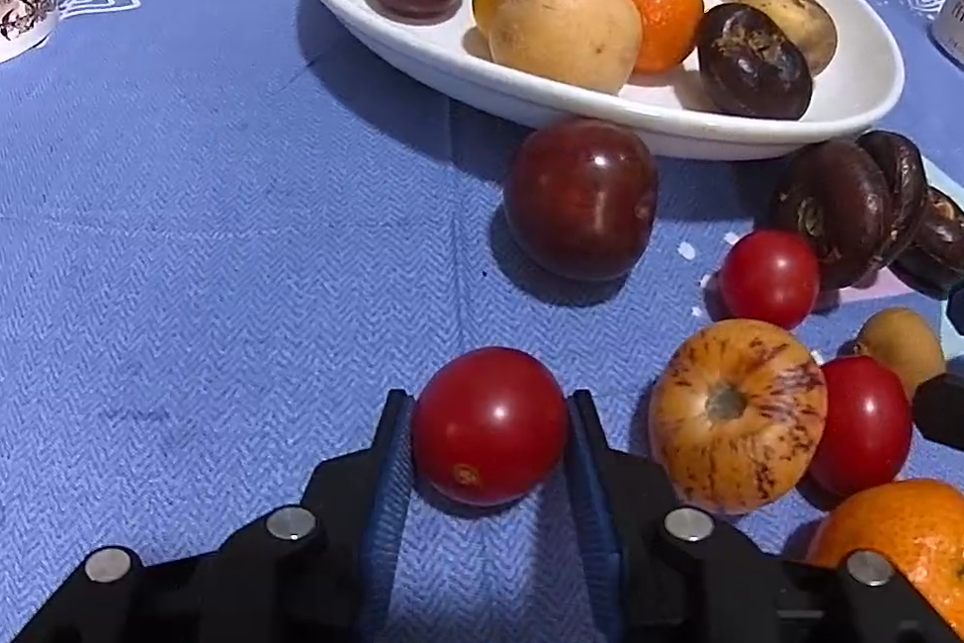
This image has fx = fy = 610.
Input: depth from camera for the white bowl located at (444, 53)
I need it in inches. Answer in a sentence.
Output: The depth of the white bowl located at (444, 53) is 6.0 in.
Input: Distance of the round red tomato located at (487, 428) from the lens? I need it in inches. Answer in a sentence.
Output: The round red tomato located at (487, 428) is at a depth of 4.1 in.
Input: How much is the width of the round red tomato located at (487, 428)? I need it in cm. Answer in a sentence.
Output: The round red tomato located at (487, 428) has a width of 2.9 cm.
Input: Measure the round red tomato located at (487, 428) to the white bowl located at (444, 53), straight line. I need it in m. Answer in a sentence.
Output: Between the round red tomato located at (487, 428) and the white bowl located at (444, 53), the distance is 0.097 m.
